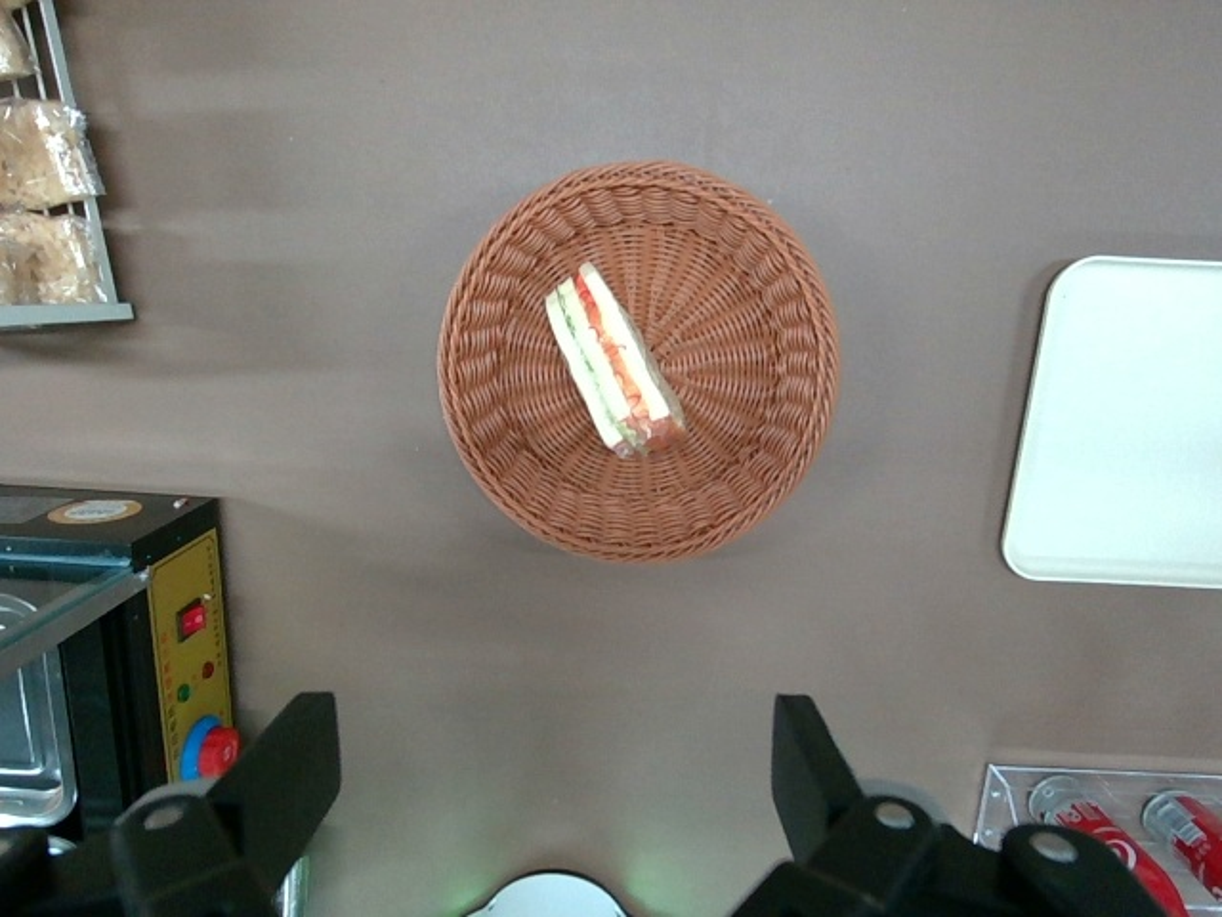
How wide must the gripper open to fit around the basket? Give it in inches.
11.4 inches.
Looking at this photo, what's the depth of the basket? Give it in inches.
22.6 inches.
the depth at the sandwich? Give it in inches.
19.6 inches.
